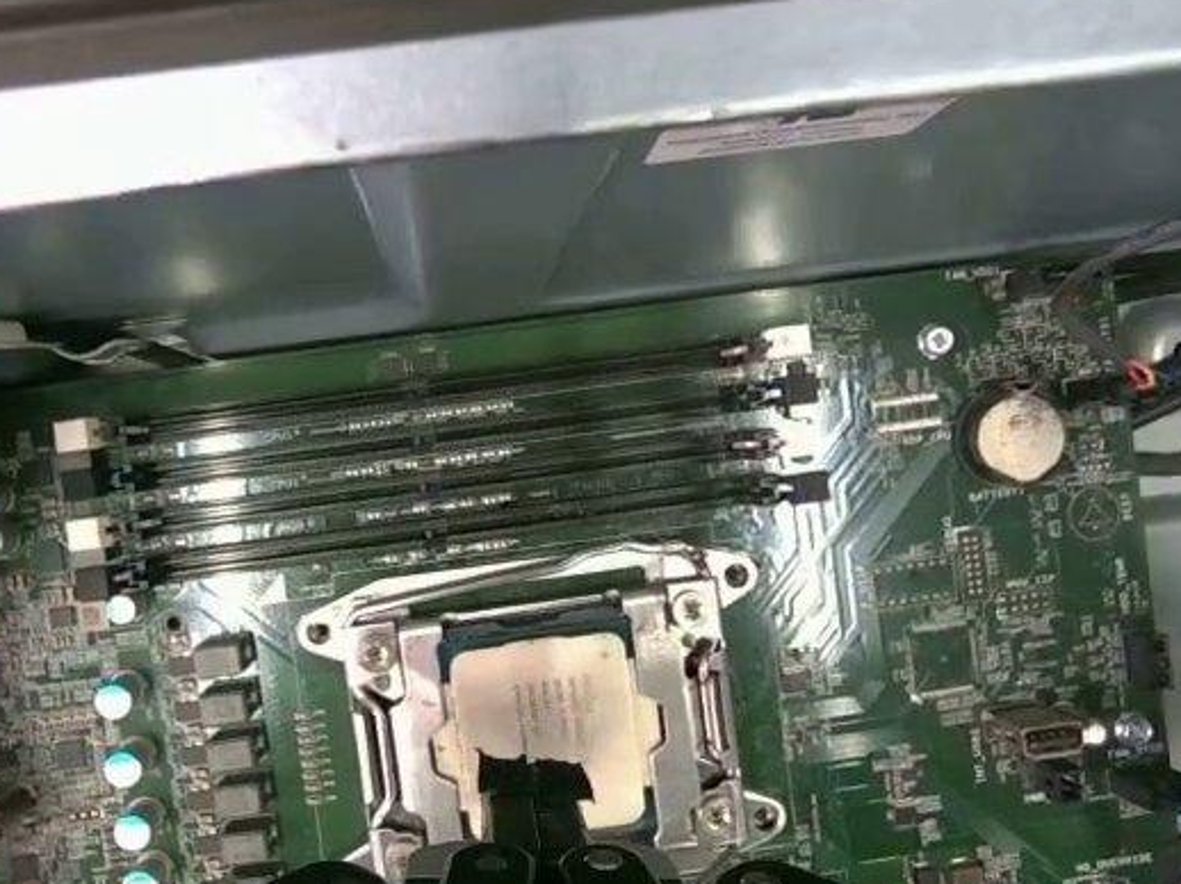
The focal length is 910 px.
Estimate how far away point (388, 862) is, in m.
0.198
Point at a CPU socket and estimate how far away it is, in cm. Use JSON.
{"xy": [587, 659], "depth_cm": 19.7}
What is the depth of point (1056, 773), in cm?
20.1
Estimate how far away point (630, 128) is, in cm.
5.4
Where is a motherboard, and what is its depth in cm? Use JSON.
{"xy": [80, 602], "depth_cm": 20.1}
